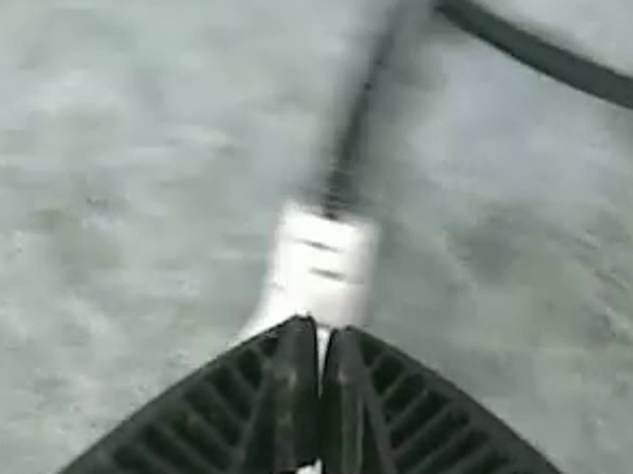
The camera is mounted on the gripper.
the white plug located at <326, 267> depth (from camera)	0.133 meters
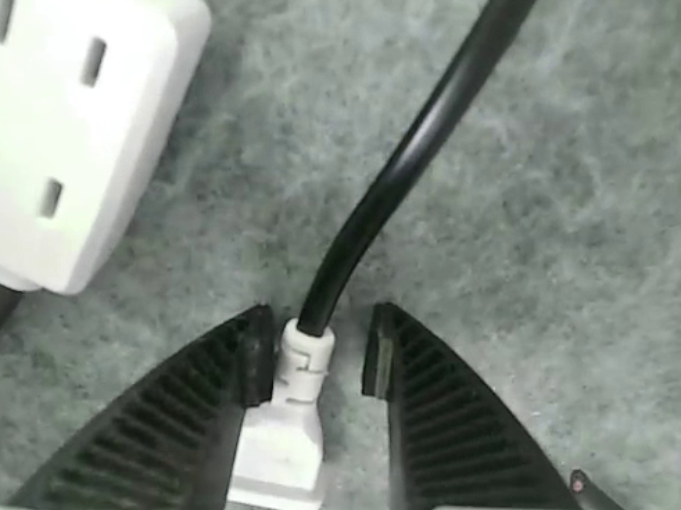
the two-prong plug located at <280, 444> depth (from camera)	0.121 meters
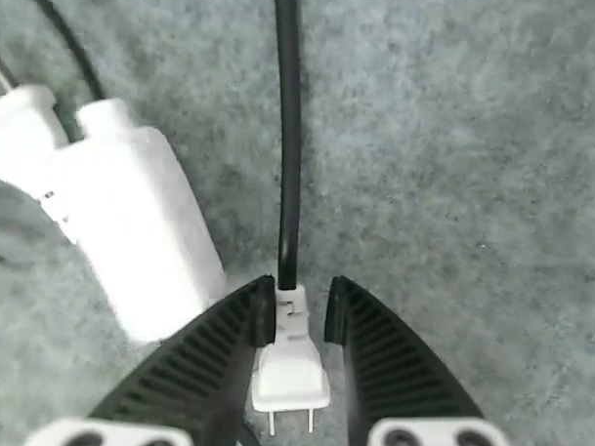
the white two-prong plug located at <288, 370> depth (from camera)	0.132 meters
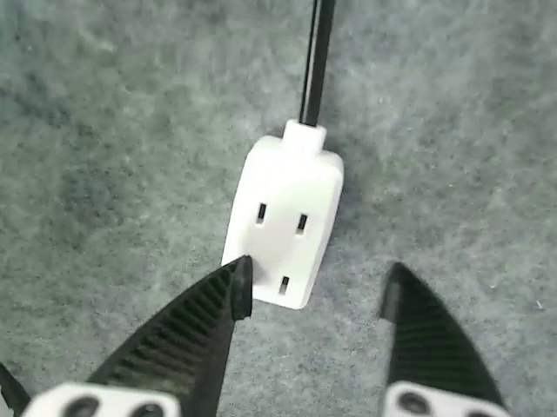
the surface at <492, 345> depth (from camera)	0.158 meters
